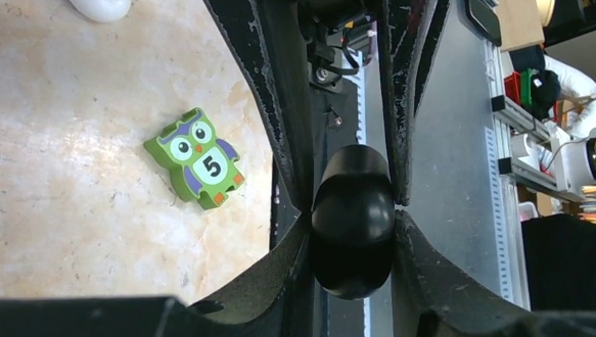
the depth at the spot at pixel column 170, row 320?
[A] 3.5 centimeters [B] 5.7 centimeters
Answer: A
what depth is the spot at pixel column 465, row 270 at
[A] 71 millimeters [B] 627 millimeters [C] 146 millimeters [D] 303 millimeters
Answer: B
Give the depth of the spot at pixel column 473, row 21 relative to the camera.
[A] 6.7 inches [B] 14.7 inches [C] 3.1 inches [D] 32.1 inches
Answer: D
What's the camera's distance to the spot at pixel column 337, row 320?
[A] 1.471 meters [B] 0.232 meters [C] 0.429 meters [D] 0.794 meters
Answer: C
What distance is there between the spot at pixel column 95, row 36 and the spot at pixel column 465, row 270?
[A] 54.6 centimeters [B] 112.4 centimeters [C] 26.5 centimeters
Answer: A
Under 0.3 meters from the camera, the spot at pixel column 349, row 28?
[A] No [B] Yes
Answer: A
